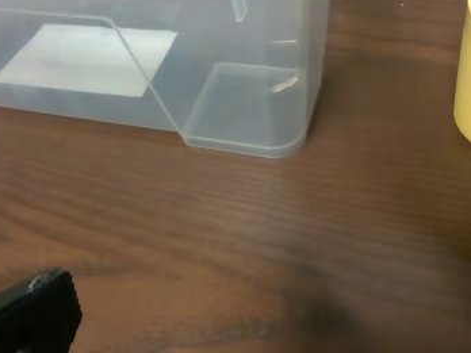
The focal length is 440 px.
Is the container located at (126, 16) leftward or rightward of the gripper?
a) left b) right
-> a
What's the approach-axis offset to the container located at (126, 16) from the fingertips?
a) 12.1 centimetres b) 20.7 centimetres c) 60.7 centimetres d) 35.4 centimetres
-> a
